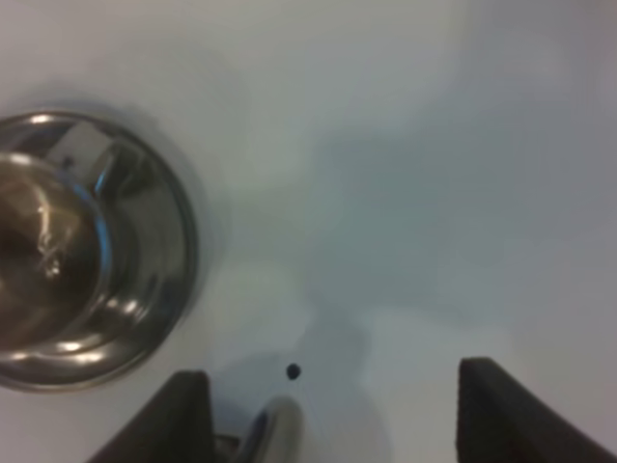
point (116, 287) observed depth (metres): 0.21
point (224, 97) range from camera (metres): 0.22
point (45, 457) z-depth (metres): 0.21
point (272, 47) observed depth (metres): 0.22
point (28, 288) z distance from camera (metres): 0.20
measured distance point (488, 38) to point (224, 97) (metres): 0.10
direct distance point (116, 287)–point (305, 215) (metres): 0.07
